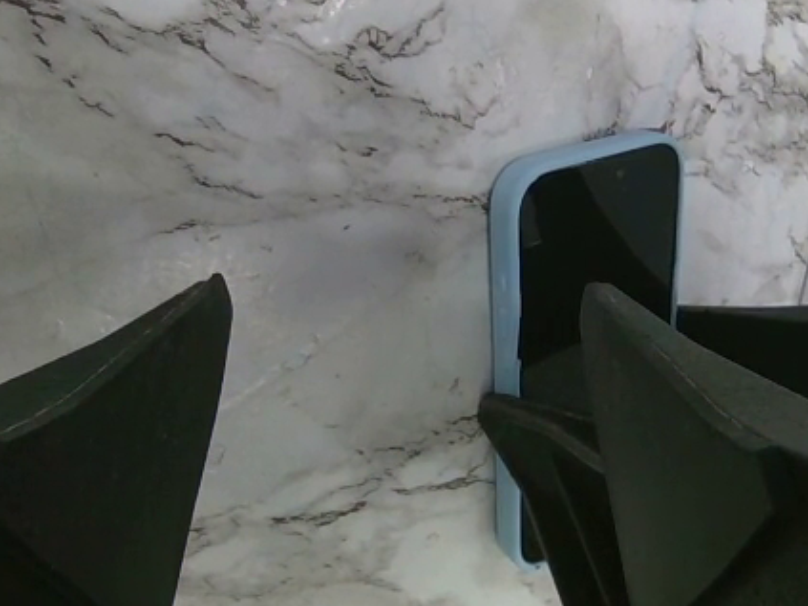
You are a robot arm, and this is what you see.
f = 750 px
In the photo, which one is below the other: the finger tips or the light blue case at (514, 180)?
The finger tips
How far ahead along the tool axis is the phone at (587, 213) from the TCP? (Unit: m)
0.066 meters
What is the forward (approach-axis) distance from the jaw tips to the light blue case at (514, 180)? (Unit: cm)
6.5 centimeters
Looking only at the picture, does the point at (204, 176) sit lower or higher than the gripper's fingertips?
Higher
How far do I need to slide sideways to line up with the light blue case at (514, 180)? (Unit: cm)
Right: 2.9 centimeters
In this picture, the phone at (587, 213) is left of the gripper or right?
Right
